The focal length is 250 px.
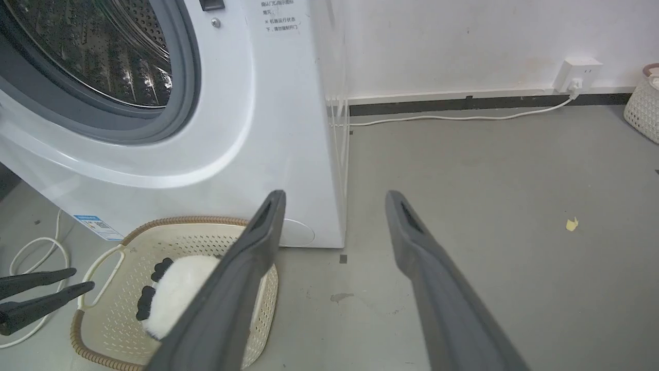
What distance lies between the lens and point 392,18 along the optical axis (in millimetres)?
670

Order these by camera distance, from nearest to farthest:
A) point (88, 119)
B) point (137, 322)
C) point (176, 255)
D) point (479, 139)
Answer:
point (88, 119) < point (137, 322) < point (176, 255) < point (479, 139)

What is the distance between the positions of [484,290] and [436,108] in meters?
0.587

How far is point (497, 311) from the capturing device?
44.2 cm

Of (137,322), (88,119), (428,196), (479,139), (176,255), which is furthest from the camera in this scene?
(479,139)

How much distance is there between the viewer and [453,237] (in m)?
0.549

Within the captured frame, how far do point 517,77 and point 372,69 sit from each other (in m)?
0.438

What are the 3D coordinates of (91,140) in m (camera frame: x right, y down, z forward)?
(-0.376, -0.067, 0.388)

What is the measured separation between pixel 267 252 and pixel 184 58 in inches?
11.27

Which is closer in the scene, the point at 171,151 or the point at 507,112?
the point at 171,151

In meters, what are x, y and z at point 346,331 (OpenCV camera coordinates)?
(0.034, 0.272, 0.454)

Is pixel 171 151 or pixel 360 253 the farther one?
pixel 360 253

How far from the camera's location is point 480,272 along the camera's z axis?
0.492 metres

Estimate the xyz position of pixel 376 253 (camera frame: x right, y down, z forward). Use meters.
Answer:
(0.107, 0.156, 0.548)

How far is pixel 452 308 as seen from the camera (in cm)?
6.1

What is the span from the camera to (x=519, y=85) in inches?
29.95

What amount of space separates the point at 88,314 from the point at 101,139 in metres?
0.280

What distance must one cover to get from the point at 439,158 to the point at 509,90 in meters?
0.338

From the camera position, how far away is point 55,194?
47.8 centimetres

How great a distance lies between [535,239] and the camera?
0.520 metres

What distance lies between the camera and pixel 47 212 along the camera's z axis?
0.762m

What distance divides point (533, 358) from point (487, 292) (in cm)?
11.6

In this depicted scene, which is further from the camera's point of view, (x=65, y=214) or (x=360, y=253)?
(x=65, y=214)
